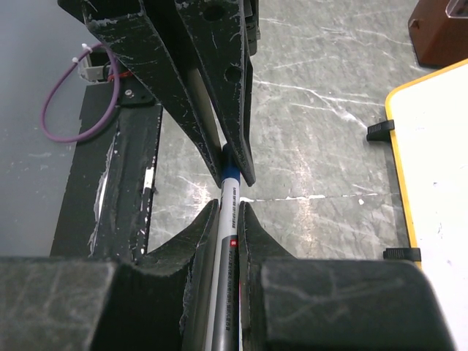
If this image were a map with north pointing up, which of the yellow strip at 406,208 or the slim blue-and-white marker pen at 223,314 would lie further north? the yellow strip
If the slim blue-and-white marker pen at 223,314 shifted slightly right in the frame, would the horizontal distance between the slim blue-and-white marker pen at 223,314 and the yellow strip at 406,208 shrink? yes
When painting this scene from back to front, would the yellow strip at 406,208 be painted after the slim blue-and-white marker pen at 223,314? no
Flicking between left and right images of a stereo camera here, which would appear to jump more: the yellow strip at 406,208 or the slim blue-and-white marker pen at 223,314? the slim blue-and-white marker pen
